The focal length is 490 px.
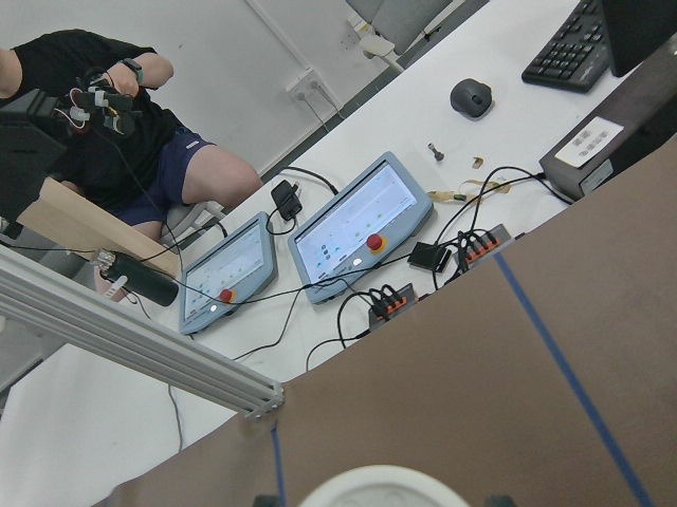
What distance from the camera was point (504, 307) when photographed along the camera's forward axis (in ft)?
1.986

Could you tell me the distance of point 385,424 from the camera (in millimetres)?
624

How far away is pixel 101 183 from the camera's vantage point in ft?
5.012

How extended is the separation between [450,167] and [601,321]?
0.476 m

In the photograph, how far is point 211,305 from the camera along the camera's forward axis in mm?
1135

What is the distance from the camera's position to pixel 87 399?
4.327 feet

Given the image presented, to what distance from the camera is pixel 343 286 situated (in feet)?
2.998

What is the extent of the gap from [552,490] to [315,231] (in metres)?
0.677

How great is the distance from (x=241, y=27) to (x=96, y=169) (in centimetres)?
110.3

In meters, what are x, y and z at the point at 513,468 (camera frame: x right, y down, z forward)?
(0.180, 0.225, 0.507)

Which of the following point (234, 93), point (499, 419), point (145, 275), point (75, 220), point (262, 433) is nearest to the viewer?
point (499, 419)

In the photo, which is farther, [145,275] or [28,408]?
[28,408]

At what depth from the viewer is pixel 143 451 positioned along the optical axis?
1063 millimetres

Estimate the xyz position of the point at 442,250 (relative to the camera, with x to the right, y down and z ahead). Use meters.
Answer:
(0.174, -0.002, 0.826)

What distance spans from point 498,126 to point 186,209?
109.7 cm

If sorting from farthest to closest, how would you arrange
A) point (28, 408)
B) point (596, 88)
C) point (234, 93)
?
1. point (234, 93)
2. point (28, 408)
3. point (596, 88)

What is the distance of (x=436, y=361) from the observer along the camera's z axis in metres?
0.624

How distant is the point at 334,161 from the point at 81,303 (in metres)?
0.758

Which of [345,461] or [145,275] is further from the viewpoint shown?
[145,275]

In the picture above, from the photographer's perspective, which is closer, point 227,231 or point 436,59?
point 436,59

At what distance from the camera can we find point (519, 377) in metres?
0.551

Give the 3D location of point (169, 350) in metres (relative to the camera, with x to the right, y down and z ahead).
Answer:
(-0.210, 0.121, 0.603)

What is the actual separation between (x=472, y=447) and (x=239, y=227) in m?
0.840
